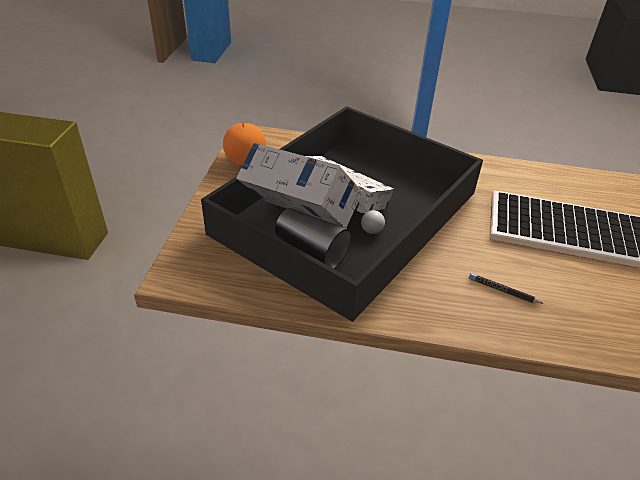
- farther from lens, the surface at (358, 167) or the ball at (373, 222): The surface at (358, 167).
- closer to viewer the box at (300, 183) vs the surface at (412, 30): The box at (300, 183).
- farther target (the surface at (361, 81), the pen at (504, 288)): The surface at (361, 81).
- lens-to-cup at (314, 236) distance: 0.842 meters.
